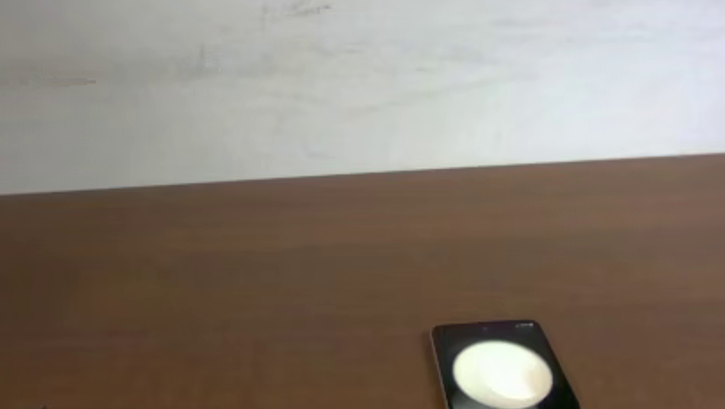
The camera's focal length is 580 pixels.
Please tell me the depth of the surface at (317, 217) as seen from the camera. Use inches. 21.1 inches.
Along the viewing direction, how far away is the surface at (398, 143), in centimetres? 61.2 centimetres.
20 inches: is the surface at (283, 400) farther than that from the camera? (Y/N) N.
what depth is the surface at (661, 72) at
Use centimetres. 58.3 centimetres.
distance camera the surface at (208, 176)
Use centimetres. 62.6 centimetres.
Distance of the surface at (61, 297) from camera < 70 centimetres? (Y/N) Y.
